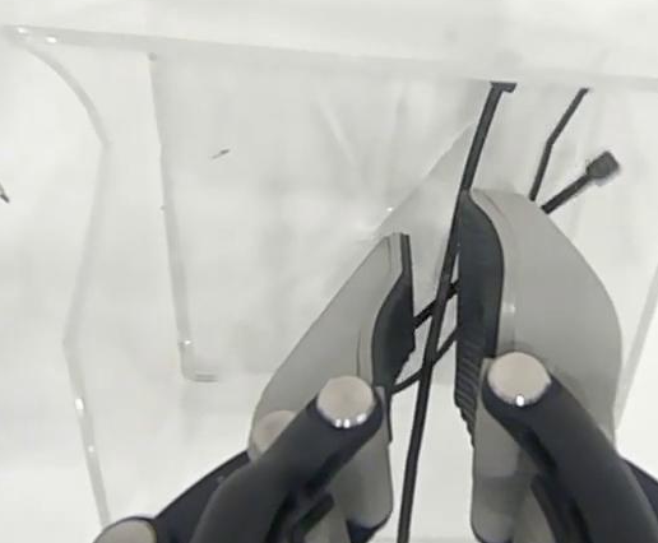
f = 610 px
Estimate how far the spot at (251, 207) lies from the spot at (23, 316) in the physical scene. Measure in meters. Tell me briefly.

Straight line: 0.061 m.

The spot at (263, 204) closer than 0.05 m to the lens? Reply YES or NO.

NO

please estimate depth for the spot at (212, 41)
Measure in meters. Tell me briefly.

It's about 0.110 m away.

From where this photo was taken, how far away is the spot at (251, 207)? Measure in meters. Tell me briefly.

That's 0.126 m.

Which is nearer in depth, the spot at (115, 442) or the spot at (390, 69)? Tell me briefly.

The spot at (390, 69) is closer.

